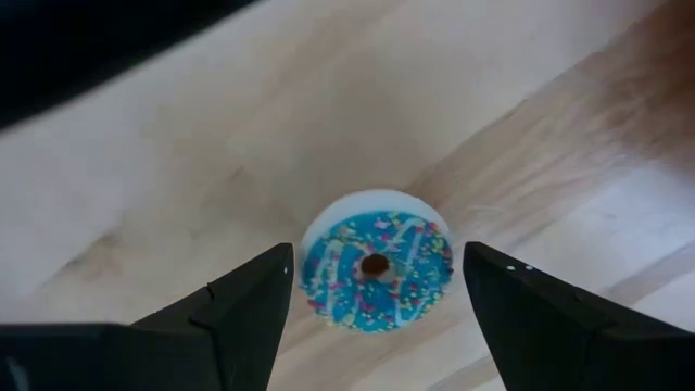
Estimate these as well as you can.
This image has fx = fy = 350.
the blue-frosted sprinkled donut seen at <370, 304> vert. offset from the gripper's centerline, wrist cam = 14 mm down
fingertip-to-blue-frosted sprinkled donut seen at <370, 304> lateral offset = 4 mm left
